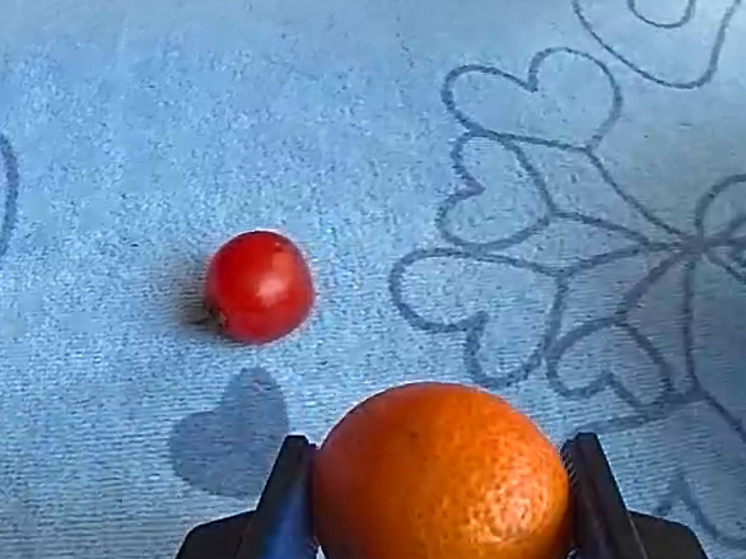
If the arm must approach the red fruit at (260,285) from the side without crossing over the orange at (437,487) in the image, should it come from the left or right?
A) right
B) left
B)
If the red fruit at (260,285) were put where the orange at (437,487) is and the orange at (437,487) where the red fruit at (260,285) is, would the orange at (437,487) be moving toward the camera?
A) no
B) yes
A)
Were the photo printed and hung upside down on a wall, which of the orange at (437,487) or the red fruit at (260,285) would be seen nearer the ceiling?
A) the red fruit
B) the orange
B)
When painting this scene from back to front, would the red fruit at (260,285) be painted before the orange at (437,487)?
A) no
B) yes
B)
Sorting the red fruit at (260,285) and the orange at (437,487) by pixel row counted from the top, smallest first, which ends up first in the list: the orange at (437,487) or the red fruit at (260,285)?
A) the orange
B) the red fruit
B)
A person stands across from the camera looking straight at it. To that person, is the orange at (437,487) on the left or right side of the red fruit at (260,285)?
A) right
B) left
B)
